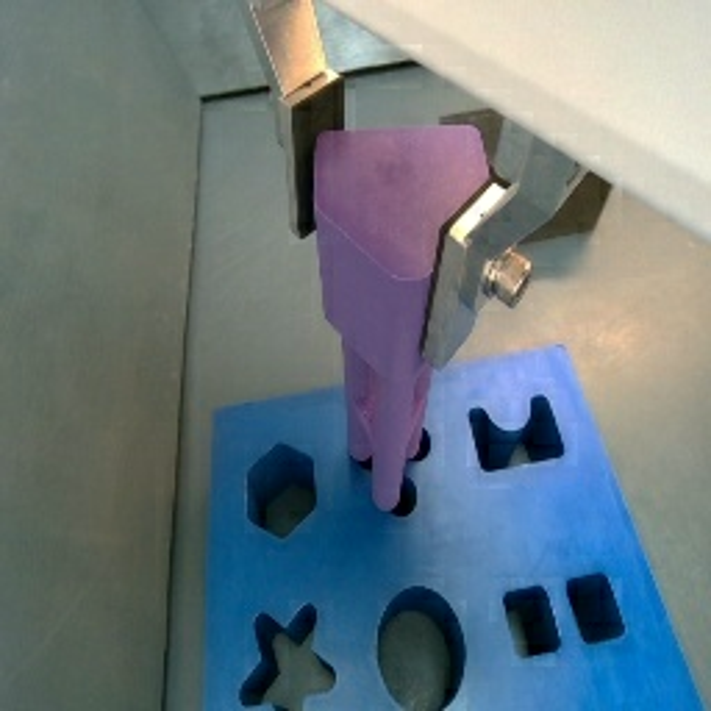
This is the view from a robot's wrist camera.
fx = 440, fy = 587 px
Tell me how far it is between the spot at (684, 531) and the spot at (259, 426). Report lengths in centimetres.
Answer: It's about 27.7 centimetres.
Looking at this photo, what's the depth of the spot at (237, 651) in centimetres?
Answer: It's roughly 21.8 centimetres from the lens.
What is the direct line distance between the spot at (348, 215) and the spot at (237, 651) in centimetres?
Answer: The distance is about 17.5 centimetres.
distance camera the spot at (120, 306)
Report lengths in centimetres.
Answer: Looks like 32.0 centimetres.
